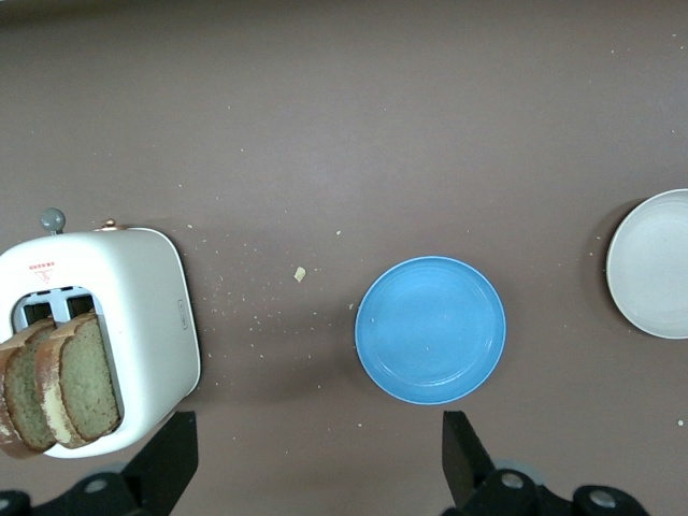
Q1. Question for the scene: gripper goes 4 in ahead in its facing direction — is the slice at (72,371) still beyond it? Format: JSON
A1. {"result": true}

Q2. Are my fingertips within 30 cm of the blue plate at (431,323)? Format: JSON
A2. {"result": false}

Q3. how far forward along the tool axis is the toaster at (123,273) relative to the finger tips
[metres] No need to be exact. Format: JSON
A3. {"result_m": 0.25}

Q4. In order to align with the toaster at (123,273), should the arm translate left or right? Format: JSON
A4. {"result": "left"}

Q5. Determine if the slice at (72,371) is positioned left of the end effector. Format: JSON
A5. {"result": true}

